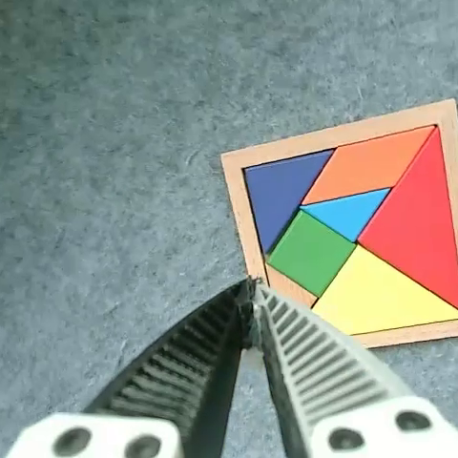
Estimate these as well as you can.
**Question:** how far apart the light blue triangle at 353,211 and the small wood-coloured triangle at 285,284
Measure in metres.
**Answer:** about 0.055 metres

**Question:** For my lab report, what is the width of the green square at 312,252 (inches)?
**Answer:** about 1.4 inches

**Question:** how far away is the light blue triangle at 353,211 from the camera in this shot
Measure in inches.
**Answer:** about 8.8 inches

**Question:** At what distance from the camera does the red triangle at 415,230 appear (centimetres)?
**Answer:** about 22.1 centimetres

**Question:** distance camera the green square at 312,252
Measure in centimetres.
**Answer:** about 23.1 centimetres

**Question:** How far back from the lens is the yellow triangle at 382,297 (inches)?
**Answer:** about 9.1 inches

